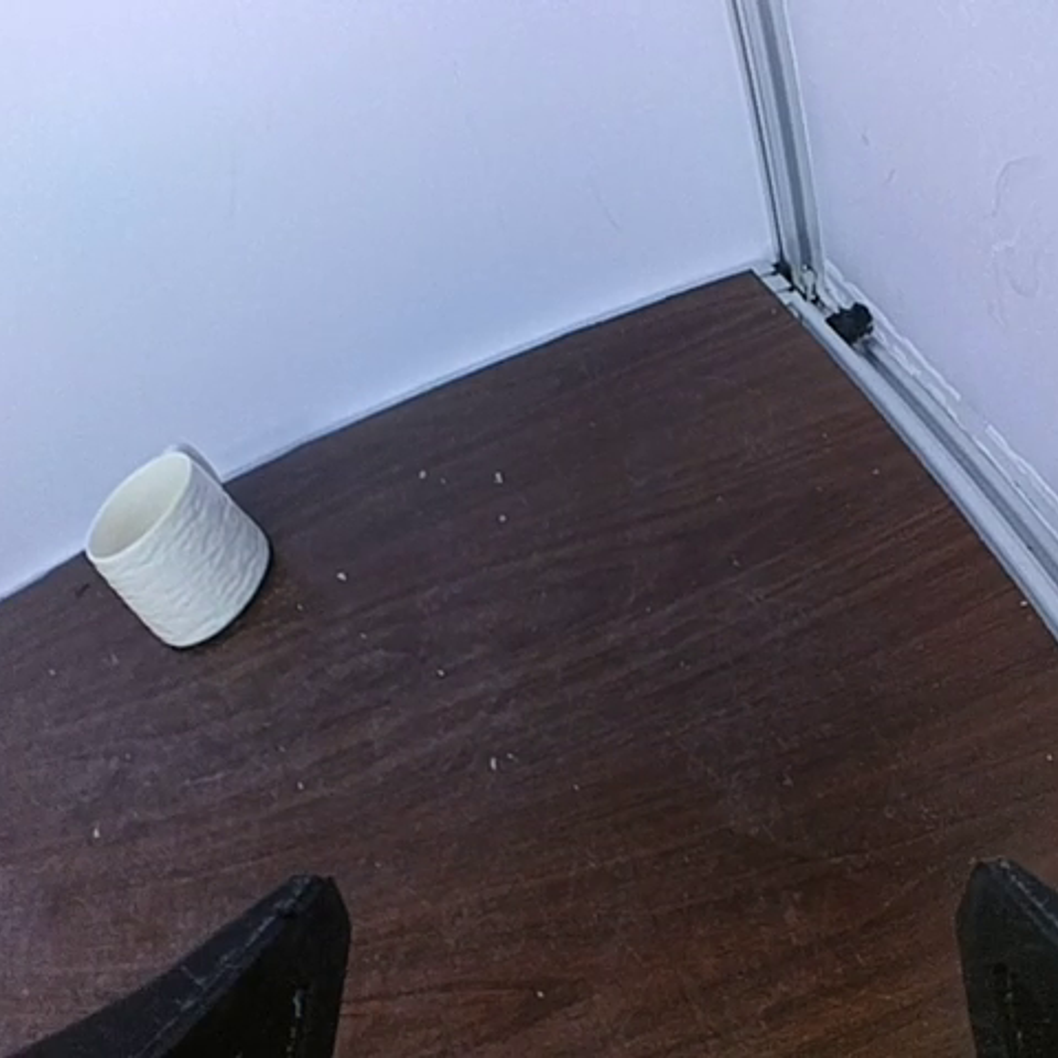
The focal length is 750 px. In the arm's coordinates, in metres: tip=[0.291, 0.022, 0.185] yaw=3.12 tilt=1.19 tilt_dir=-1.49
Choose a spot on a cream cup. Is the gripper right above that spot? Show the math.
Cream cup: at (173, 547)
Going straight down, the gripper lands at: (782, 1026)
Offset right in the image ≈ -0.308 m
Offset up in the image ≈ 0.227 m
Image right, in the arm's axes = (cos(yaw), sin(yaw)) = (cos(3.12), sin(3.12)) = (-1.000, 0.022)
Image up, in the arm's axes = (-sin(yaw), cos(yaw)) = (-0.022, -1.000)
Move = offset right × image right + offset up × image up = -0.308 × (-1.000, 0.022) + 0.227 × (-0.022, -1.000) = (0.303, -0.234) m
New position = tip + move = (0.291, 0.022) + (0.303, -0.234) = (0.594, -0.212) m
Distance to move = √(0.303² + (-0.234)²) = 0.383 m
Lined up (within 0.02 m)? 0.383 ≥ 0.02, so no
